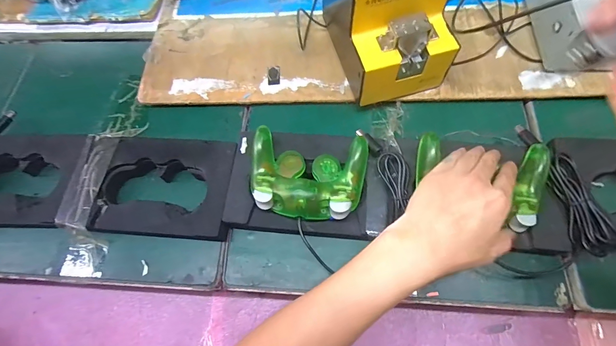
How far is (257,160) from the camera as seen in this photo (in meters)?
0.374

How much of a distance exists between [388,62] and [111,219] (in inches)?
15.59

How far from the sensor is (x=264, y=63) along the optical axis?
0.501 metres

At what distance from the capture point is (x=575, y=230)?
345 mm

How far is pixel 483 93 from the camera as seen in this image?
0.452 meters

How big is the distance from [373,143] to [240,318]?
30.7cm

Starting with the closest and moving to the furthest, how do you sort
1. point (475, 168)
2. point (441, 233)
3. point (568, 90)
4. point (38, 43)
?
1. point (441, 233)
2. point (475, 168)
3. point (568, 90)
4. point (38, 43)

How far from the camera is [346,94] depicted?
0.465 m

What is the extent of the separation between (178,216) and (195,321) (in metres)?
0.167

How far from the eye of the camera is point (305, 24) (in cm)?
53.2

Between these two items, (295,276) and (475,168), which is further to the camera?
(295,276)

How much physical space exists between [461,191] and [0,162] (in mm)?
590

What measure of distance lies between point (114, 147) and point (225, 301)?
0.266m

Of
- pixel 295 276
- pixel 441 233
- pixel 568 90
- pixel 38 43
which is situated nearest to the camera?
pixel 441 233

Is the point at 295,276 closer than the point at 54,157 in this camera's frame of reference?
Yes

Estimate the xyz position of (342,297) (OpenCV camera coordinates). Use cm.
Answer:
(3.0, 10.8, 27.6)

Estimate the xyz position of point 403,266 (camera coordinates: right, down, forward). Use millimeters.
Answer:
(83, 82, 276)

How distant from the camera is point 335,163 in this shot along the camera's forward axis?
0.392m

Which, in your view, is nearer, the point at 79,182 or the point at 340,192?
the point at 340,192

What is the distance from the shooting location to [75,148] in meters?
0.439

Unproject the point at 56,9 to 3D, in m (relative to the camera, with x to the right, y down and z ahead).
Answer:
(-0.459, -0.298, 0.577)

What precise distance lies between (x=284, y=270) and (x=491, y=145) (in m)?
0.326

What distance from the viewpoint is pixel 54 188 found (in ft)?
1.475
